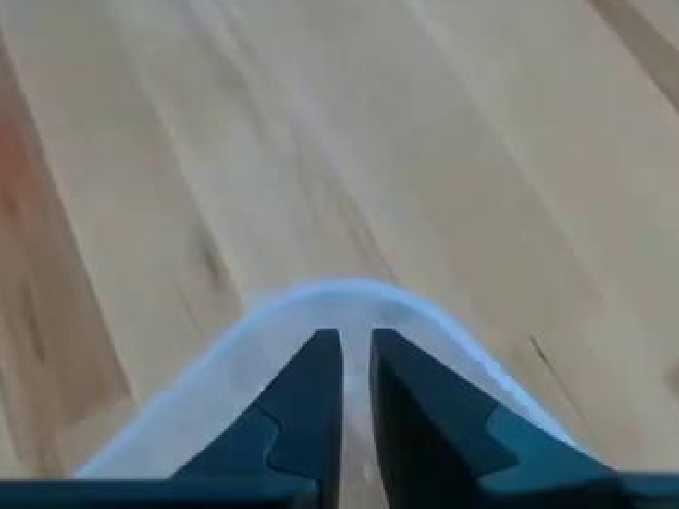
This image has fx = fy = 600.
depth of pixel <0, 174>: 21.0 centimetres
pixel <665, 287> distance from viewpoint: 16.4 centimetres
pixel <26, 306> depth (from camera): 19.6 centimetres
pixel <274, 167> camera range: 19.2 centimetres
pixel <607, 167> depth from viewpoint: 17.5 centimetres
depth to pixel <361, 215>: 18.3 centimetres
